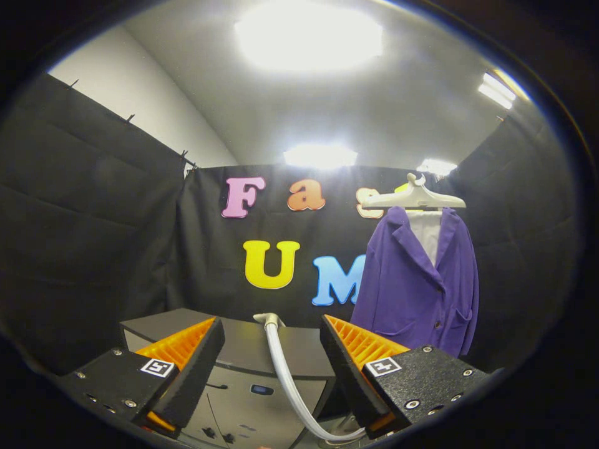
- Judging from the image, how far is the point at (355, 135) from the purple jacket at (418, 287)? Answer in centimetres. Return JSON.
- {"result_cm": 263.1}
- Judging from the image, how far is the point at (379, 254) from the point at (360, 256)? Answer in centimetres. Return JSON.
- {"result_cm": 58.2}
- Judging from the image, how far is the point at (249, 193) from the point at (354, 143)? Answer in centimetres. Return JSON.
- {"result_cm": 218.0}
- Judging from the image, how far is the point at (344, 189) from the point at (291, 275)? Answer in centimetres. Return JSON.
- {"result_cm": 68.2}
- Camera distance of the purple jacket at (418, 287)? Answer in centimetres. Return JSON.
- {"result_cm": 44.7}
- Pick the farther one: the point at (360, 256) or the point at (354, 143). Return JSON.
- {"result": "point at (354, 143)"}
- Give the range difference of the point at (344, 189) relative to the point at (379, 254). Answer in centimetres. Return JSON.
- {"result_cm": 73.2}
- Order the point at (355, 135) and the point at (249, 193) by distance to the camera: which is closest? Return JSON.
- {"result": "point at (249, 193)"}
